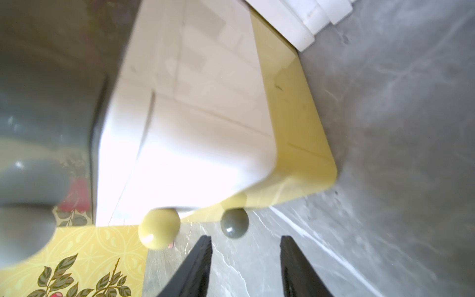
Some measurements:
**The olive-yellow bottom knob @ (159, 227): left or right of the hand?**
For alignment with the olive-yellow bottom knob @ (159, 227), the direction of travel is left.

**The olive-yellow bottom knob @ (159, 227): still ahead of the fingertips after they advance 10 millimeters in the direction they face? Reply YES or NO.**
YES.

